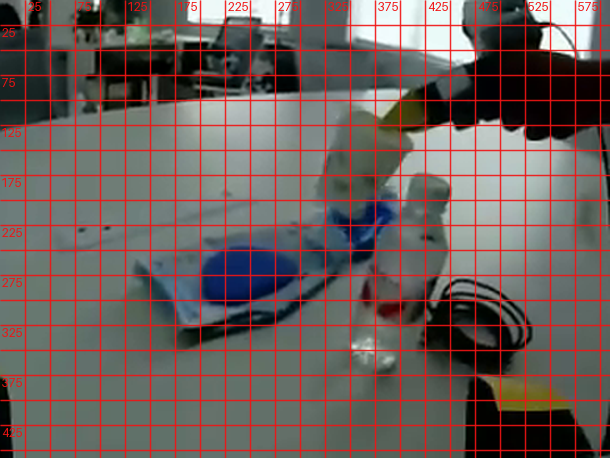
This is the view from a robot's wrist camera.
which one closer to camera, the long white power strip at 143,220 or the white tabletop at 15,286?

white tabletop

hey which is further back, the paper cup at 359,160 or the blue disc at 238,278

blue disc

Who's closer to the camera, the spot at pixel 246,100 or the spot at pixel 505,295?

spot at pixel 505,295

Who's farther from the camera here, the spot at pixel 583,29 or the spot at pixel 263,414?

spot at pixel 583,29

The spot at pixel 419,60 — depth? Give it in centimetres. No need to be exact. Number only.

223

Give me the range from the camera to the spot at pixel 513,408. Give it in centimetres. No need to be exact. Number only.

8

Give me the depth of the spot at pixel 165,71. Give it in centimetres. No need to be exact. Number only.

266

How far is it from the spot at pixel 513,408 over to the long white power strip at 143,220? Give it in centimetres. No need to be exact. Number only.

49

